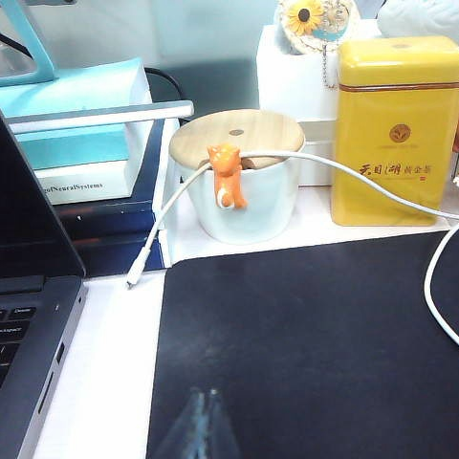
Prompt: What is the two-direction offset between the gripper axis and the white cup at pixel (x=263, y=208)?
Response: 1.5 cm to the right, then 8.1 cm down

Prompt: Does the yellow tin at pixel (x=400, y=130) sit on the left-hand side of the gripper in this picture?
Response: no

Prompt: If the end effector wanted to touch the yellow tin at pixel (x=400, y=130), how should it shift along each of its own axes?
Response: 11.3 cm to the right, then 2.3 cm down, then 24.7 cm forward

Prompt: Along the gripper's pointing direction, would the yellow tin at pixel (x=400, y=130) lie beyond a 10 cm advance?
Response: yes

